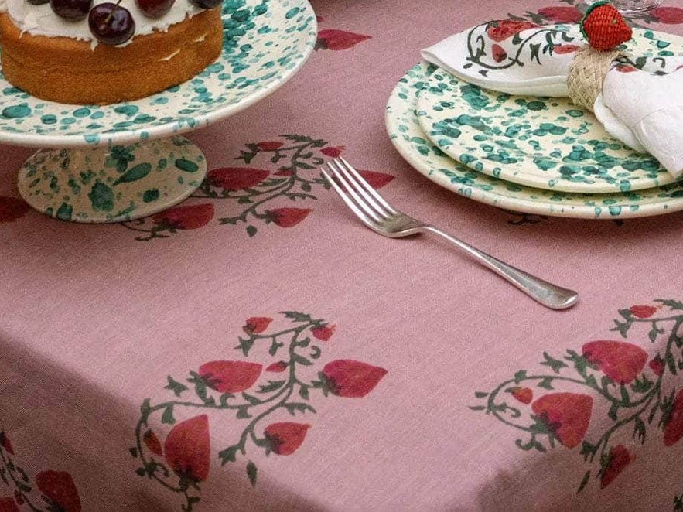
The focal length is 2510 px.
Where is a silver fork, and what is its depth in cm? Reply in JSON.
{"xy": [410, 227], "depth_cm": 162.9}
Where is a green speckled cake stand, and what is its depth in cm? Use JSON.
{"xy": [121, 132], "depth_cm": 155.7}
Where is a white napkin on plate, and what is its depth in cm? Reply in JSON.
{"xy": [653, 99], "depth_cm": 164.5}
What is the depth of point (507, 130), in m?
1.705
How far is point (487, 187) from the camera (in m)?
1.644
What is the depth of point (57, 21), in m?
1.647
